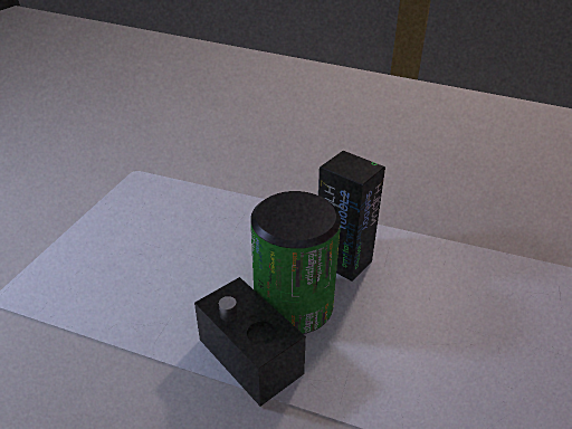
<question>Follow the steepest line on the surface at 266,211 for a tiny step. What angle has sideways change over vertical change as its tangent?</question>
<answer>90°.</answer>
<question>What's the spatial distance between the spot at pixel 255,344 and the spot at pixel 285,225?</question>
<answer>9.5 cm.</answer>
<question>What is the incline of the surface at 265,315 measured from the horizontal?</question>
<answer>1°.</answer>
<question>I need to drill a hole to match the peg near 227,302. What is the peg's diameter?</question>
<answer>1.4 cm.</answer>
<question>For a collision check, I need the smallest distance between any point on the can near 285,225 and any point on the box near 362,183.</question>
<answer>2.5 cm.</answer>
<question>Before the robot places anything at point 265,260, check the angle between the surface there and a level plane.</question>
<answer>90°.</answer>
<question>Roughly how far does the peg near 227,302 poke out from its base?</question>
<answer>1.4 cm.</answer>
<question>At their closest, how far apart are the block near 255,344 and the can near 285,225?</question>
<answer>0.6 cm.</answer>
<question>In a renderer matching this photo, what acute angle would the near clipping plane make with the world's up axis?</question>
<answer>38°.</answer>
